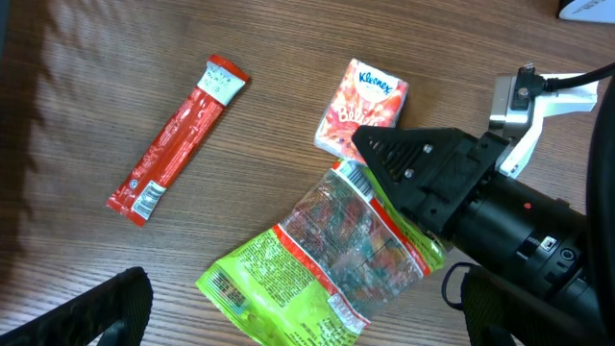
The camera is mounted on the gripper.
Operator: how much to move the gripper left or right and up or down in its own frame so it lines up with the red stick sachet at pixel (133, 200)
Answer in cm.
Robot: left: 14.2 centimetres / down: 5.8 centimetres
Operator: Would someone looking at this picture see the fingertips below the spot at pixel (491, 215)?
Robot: yes
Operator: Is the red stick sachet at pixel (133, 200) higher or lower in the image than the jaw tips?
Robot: higher
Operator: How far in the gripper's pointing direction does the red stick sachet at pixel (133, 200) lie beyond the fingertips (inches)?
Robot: about 5.7 inches
